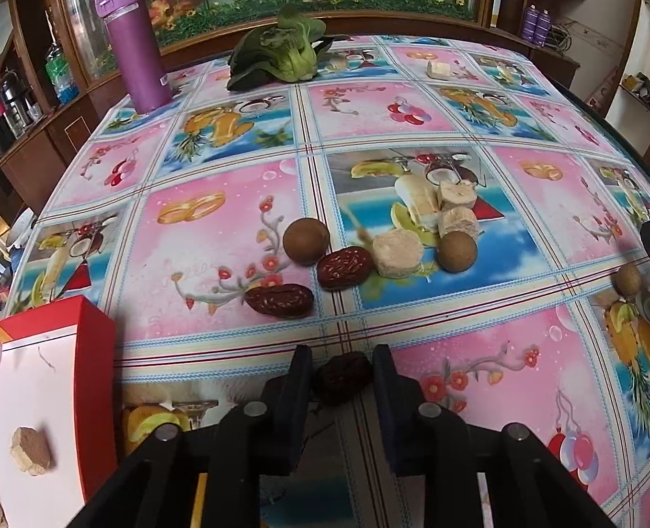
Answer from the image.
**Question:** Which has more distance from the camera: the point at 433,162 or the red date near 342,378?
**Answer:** point at 433,162

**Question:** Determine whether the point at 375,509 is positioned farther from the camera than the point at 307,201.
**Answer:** No

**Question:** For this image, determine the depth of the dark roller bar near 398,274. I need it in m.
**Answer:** Not in the image

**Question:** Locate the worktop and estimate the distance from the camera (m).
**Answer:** 487,358, 0.119 m

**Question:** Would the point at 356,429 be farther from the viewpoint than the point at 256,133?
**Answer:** No

